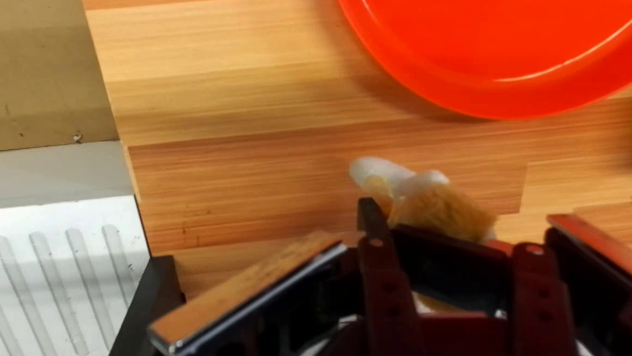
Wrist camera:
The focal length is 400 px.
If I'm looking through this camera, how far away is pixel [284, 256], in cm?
11.6
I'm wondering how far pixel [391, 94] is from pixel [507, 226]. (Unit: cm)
11.0
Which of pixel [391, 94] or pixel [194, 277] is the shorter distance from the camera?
pixel [391, 94]
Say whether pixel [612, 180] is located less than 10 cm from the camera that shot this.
no
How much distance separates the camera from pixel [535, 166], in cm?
22.1
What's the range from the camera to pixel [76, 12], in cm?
26.6
